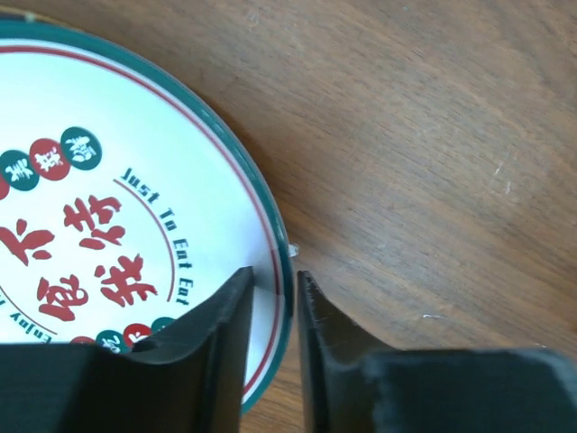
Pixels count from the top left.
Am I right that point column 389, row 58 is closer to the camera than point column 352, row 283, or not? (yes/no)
yes
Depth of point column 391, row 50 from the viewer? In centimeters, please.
15.0 cm
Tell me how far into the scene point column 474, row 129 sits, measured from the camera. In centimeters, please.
15.8 cm
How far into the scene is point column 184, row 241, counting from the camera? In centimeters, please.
15.8 cm
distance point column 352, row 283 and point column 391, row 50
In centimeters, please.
11.2 cm
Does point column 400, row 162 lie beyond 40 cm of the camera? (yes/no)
no
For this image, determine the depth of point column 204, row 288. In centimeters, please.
16.4 cm
